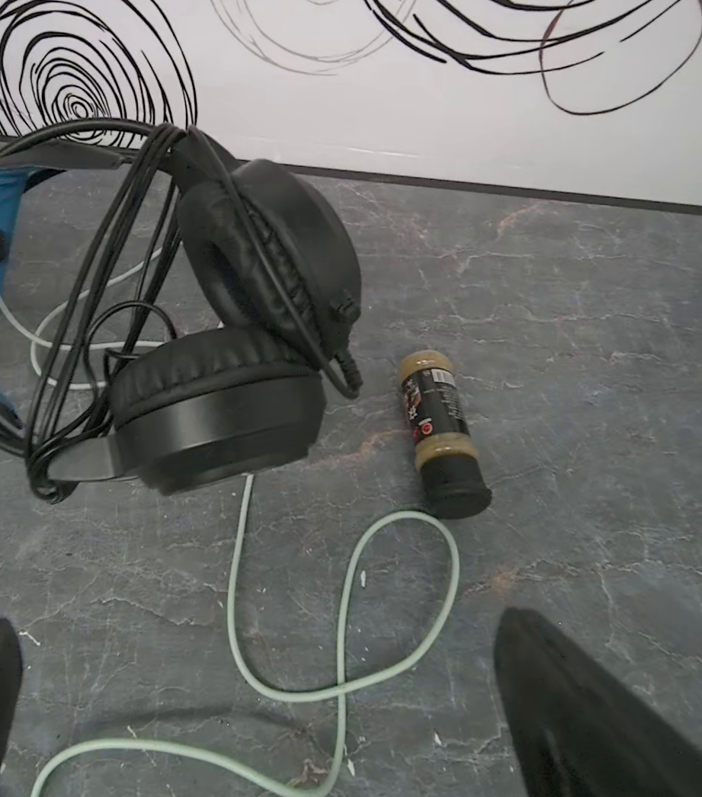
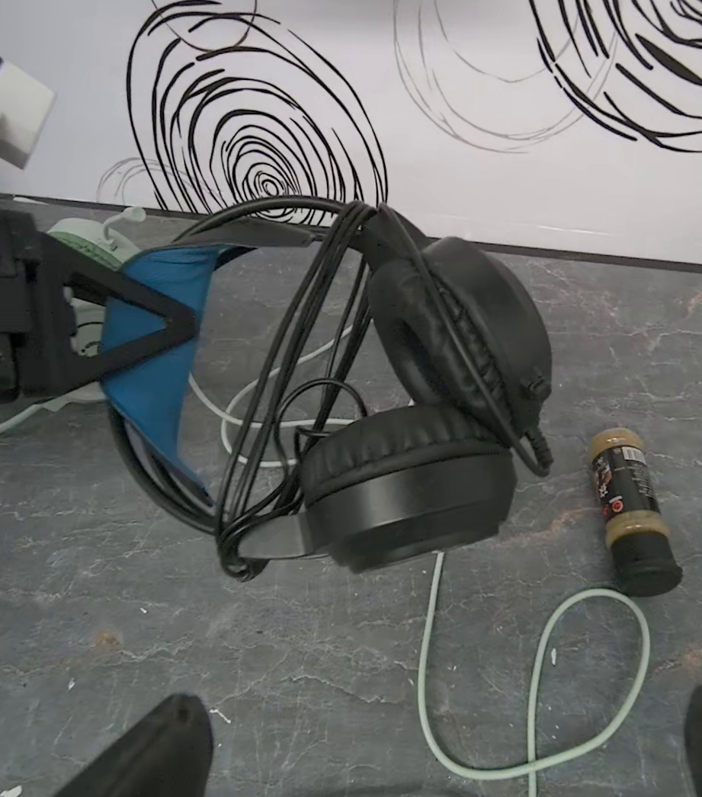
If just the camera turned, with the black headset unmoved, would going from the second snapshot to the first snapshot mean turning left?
no
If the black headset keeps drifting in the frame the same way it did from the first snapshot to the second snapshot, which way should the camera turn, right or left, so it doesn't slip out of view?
right
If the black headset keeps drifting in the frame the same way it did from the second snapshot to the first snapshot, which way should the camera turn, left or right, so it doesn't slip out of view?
left
